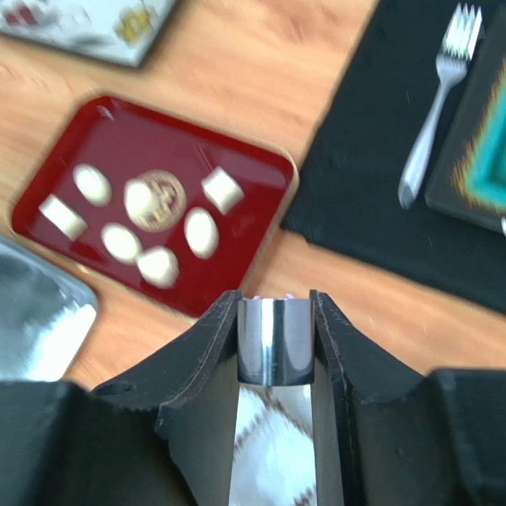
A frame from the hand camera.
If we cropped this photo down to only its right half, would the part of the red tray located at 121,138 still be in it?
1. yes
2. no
2.
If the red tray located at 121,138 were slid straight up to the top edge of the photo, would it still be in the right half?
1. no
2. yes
1.
